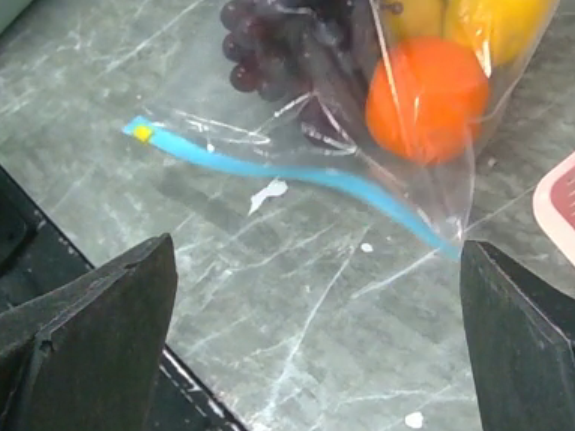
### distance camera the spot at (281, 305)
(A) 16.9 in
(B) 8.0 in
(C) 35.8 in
(A)

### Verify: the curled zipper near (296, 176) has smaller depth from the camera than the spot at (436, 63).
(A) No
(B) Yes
(A)

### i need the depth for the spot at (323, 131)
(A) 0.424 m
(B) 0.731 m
(A)

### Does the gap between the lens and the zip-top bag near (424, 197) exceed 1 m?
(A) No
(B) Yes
(A)

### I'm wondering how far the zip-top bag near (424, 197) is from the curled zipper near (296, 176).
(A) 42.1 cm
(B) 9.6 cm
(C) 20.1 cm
(B)

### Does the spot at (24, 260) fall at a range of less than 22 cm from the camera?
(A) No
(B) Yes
(A)

